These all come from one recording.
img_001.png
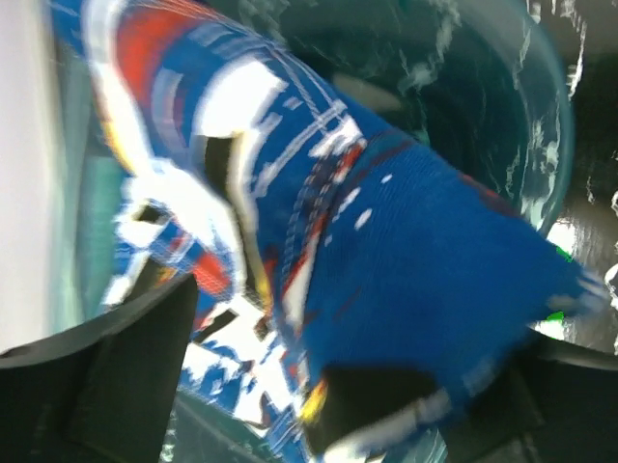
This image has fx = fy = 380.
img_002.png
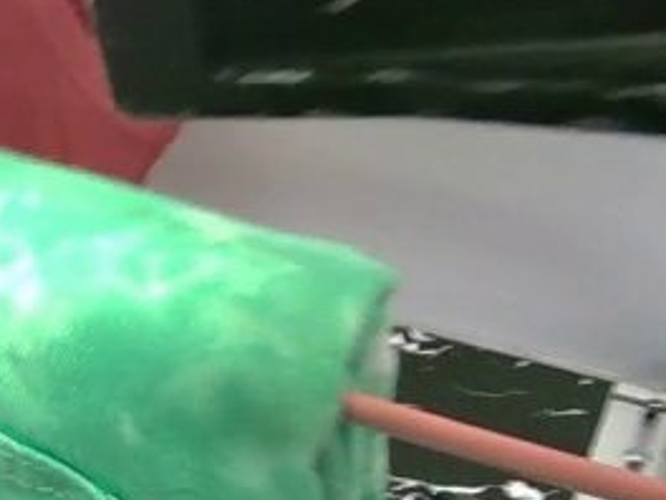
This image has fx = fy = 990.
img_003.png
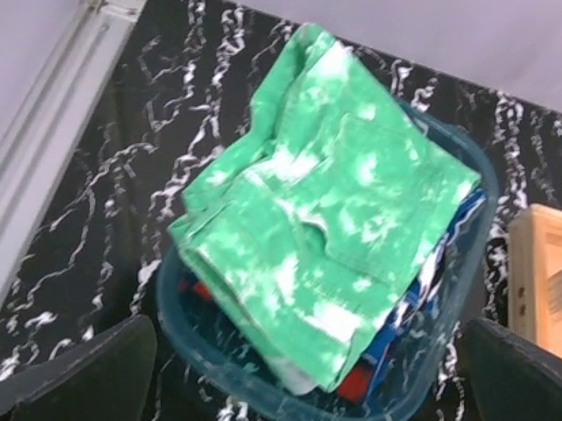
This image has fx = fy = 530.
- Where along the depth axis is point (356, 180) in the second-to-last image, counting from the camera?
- 63.1 centimetres
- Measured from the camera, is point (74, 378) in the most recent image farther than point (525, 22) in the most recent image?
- no
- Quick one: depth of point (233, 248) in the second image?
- 14.2 centimetres
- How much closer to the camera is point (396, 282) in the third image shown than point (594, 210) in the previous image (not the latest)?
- 11.3 centimetres
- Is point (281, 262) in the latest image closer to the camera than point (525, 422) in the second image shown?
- yes
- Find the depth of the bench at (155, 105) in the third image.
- 63.0 centimetres
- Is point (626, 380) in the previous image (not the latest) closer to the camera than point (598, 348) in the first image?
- no
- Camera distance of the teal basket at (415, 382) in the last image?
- 43.2 centimetres
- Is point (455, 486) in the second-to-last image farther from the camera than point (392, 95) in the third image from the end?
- yes
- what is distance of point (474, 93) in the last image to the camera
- 75.0 centimetres
